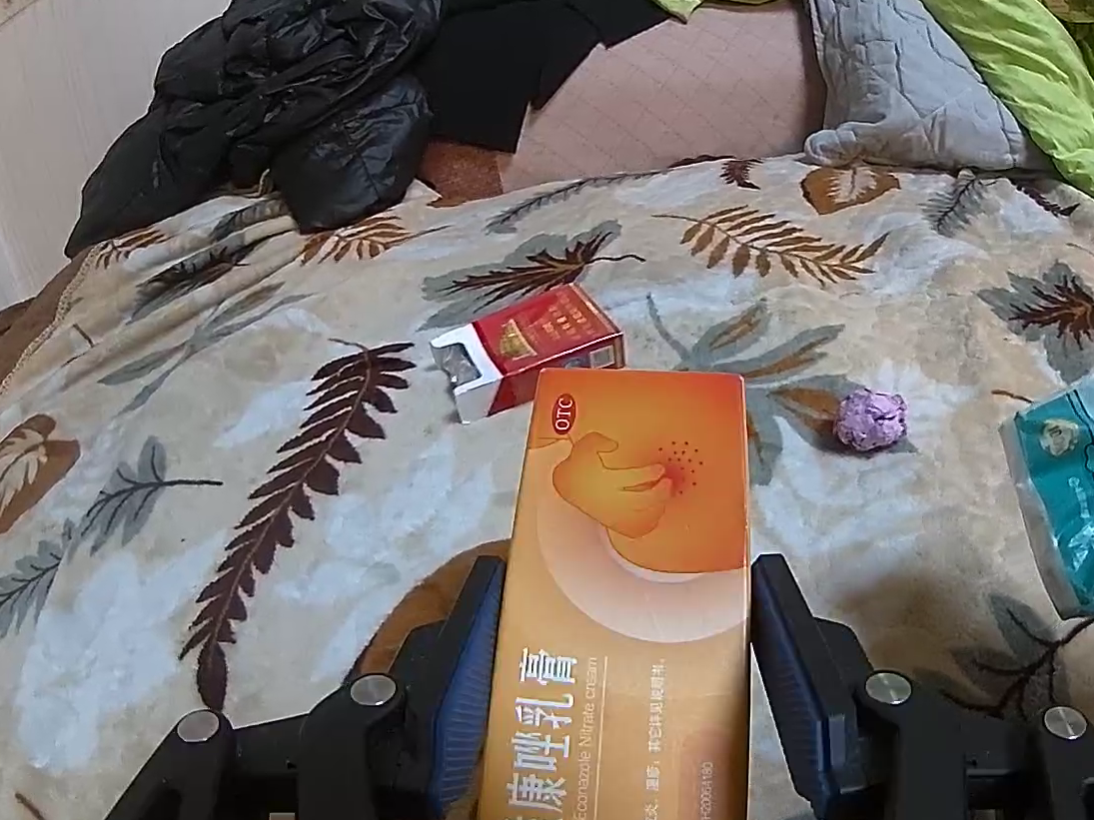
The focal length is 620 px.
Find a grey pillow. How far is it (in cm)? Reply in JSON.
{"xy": [909, 100], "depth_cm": 53.8}
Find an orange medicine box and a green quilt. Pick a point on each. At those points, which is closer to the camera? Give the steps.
Orange medicine box: pixel (620, 690), depth ≈ 9.7 cm
Green quilt: pixel (1053, 10), depth ≈ 52.6 cm
Compare the depths: 9.7 < 52.6
Closer to the camera: orange medicine box
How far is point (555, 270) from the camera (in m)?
0.416
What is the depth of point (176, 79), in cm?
49.0
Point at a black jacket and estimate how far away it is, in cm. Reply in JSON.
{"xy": [293, 86], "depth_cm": 48.8}
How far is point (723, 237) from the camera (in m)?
0.447
